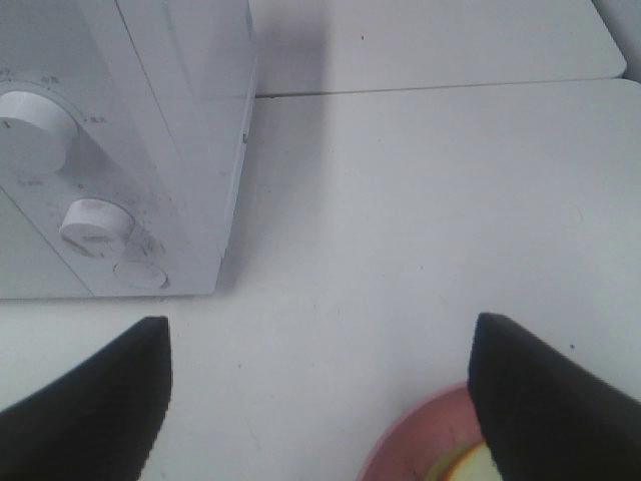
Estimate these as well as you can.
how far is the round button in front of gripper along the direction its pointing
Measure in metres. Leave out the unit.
0.218
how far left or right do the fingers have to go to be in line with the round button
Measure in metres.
left 0.122
